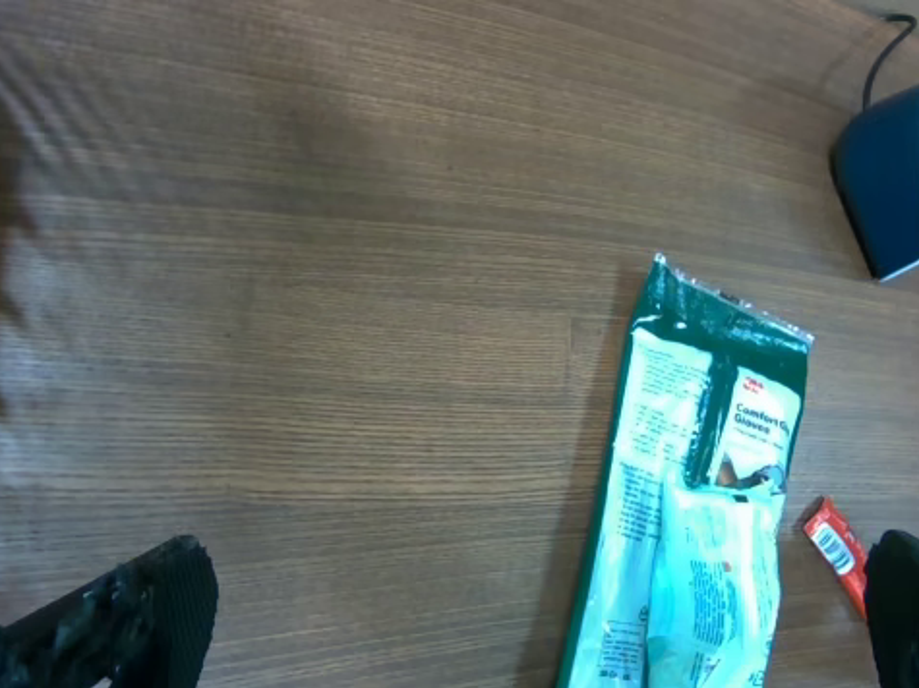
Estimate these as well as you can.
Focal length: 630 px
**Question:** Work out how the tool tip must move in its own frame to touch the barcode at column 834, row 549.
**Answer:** Right: 18.7 cm, then down: 22.0 cm, then forward: 23.4 cm.

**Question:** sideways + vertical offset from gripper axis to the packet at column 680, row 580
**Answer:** Right: 6.9 cm, then down: 17.2 cm.

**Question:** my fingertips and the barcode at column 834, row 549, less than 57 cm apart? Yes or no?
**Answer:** Yes.

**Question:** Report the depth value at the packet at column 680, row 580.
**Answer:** Around 31.6 cm.

